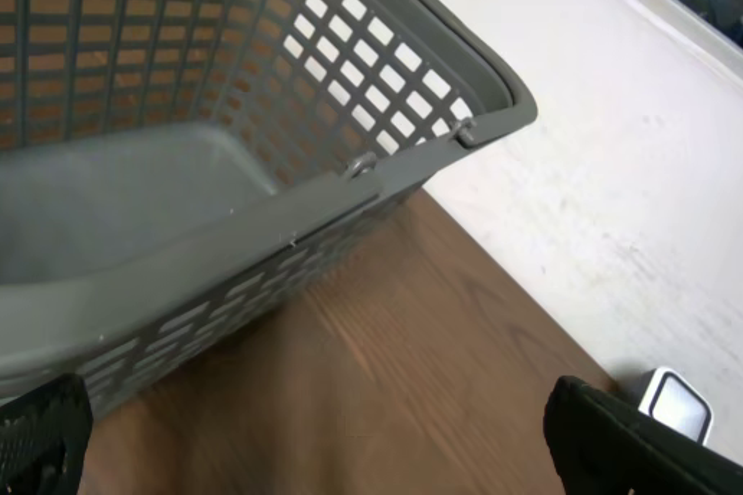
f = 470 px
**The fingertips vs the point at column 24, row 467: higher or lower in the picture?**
In the picture, the fingertips appear higher than the point at column 24, row 467.

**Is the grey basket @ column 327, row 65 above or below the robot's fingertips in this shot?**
In the shot, the grey basket @ column 327, row 65 is above the robot's fingertips.

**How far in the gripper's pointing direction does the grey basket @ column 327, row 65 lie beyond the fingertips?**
39.2 centimetres ahead.

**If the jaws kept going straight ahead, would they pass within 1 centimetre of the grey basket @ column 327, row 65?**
no

